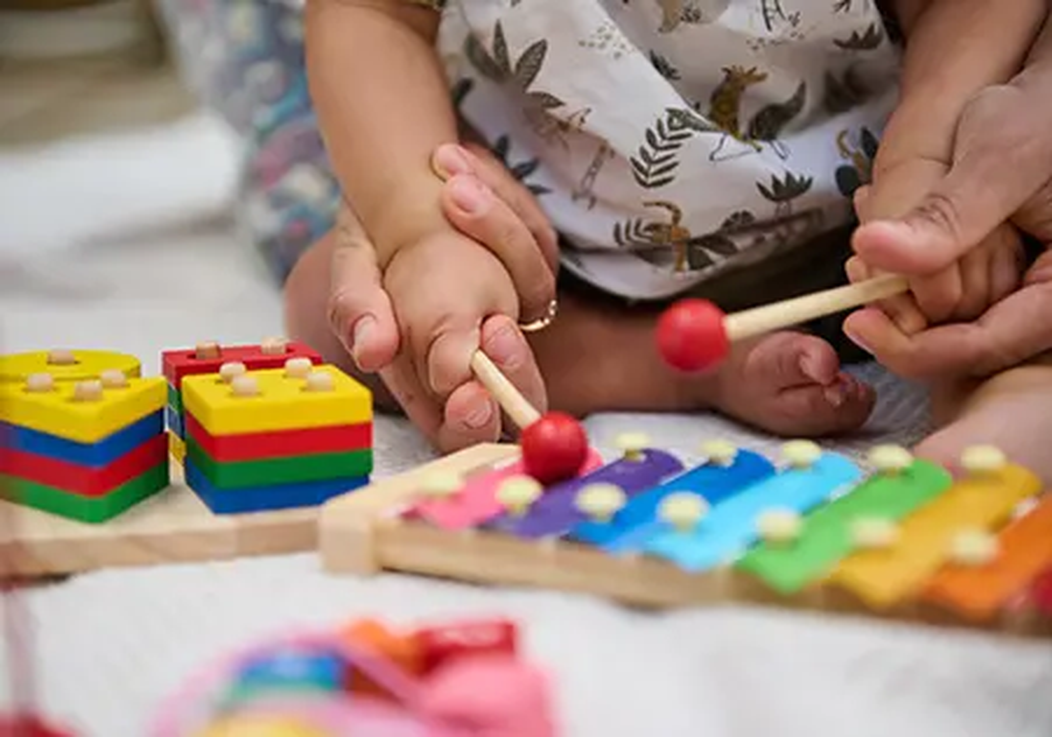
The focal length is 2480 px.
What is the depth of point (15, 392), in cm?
82.4
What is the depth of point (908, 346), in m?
0.895
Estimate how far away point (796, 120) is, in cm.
104.4
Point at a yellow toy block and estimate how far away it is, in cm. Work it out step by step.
Position in the image: (276, 399)
Edges: (183, 402), (372, 397)
Size in the image = √((372 − 183)² + (402 − 397)²) = 189 px
Actual size ≈ 6.2 cm
Distance = focal length × actual size ÷ size in the image = 2480 × 6.2 ÷ 189 = 81.4 cm
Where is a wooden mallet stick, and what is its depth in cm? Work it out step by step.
Position in the image: (719, 332)
Edges: (658, 344), (906, 283)
Size in the image = √((906 − 658)² + (344 − 283)²) = 255 px
Actual size ≈ 7.9 cm
Distance = focal length × actual size ÷ size in the image = 2480 × 7.9 ÷ 255 = 76.8 cm
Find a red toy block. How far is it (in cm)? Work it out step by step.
Position in the image: (281, 441)
Edges: (187, 434), (372, 439)
Size in the image = √((372 − 187)² + (439 − 434)²) = 185 px
Actual size ≈ 6.1 cm
Distance = focal length × actual size ÷ size in the image = 2480 × 6.1 ÷ 185 = 81.8 cm
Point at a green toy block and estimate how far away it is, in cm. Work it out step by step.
Position in the image: (281, 467)
Edges: (199, 467), (372, 467)
Size in the image = 372 − 199 = 173 px
Actual size ≈ 5.7 cm
Distance = focal length × actual size ÷ size in the image = 2480 × 5.7 ÷ 173 = 81.7 cm
